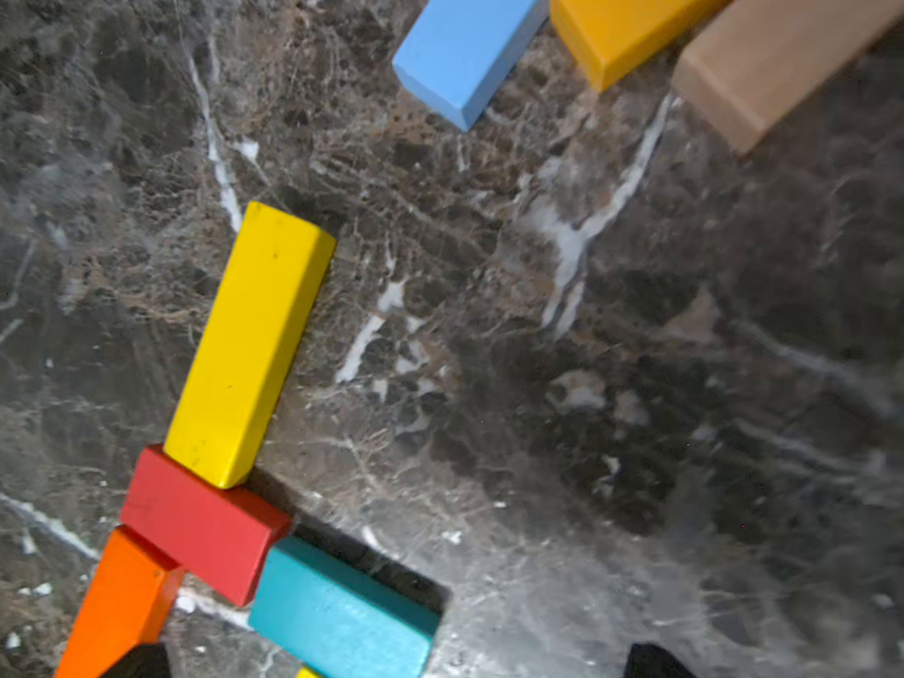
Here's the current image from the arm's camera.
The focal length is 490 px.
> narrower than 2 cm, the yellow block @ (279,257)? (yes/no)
No
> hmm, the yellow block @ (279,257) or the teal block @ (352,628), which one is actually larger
yellow block
